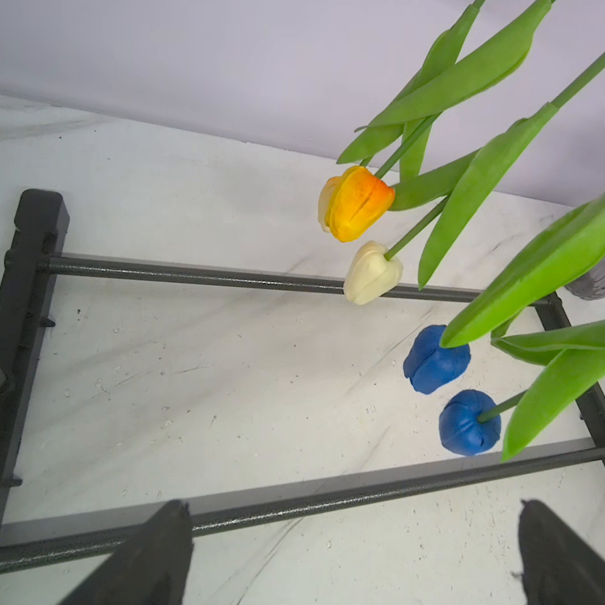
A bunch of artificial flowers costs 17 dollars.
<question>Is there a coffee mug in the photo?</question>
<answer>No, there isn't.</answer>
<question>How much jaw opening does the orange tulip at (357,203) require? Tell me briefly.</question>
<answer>Measured across, the orange tulip at (357,203) comes to 38 millimeters.</answer>
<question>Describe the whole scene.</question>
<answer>Artificial-looking tulips in orange, cream and blue hang down from the upper right on green stems with broad leaves. Below them is a dark frame with long bars on a white, marble-patterned surface. Two blurry dark gripper fingers show at the bottom edge.</answer>
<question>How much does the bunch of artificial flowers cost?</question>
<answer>It costs 17 dollars.</answer>
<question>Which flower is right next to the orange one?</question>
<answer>The cream-white tulip</answer>
